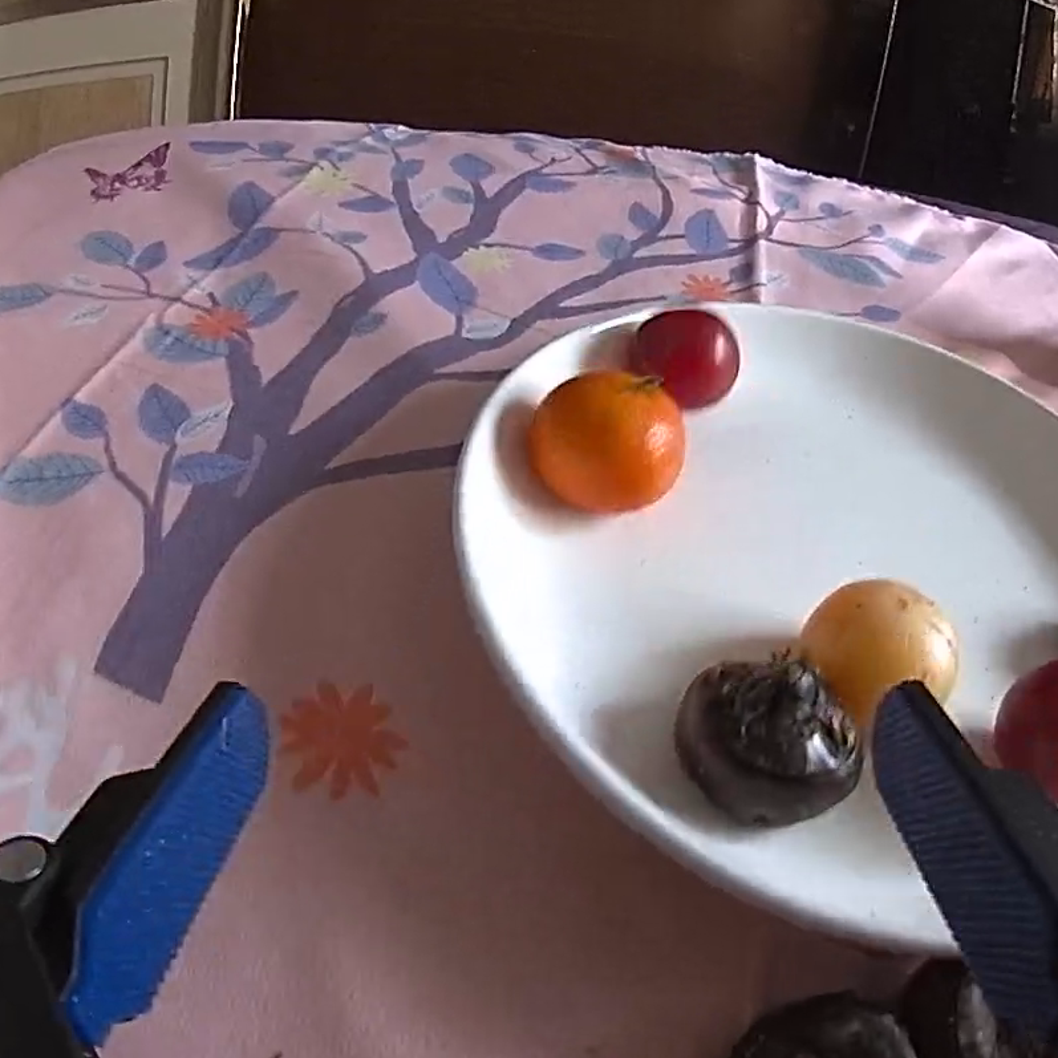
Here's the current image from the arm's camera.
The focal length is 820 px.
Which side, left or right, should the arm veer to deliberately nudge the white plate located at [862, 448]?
right
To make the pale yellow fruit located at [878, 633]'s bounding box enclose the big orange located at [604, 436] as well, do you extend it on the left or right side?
left
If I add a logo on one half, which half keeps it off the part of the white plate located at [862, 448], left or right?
left
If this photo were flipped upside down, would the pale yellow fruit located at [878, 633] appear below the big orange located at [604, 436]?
no
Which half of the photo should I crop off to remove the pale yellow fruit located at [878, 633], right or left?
right
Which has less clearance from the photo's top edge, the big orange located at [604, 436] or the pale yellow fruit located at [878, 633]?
the big orange
